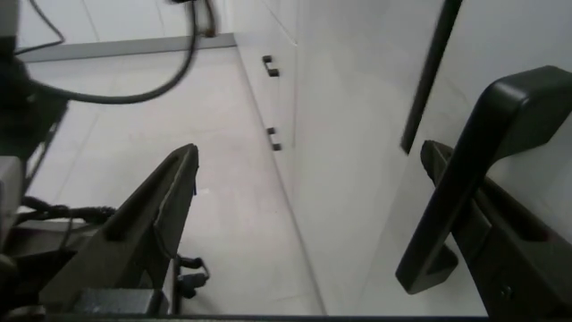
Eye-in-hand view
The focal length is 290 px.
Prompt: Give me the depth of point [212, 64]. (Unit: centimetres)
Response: 176 centimeters

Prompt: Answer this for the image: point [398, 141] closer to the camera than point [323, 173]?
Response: yes

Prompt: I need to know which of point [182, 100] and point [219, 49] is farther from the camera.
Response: point [219, 49]

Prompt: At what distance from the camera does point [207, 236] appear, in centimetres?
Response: 86 centimeters

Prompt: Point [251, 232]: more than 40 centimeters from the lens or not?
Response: yes

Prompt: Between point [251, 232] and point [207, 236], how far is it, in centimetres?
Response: 13 centimeters

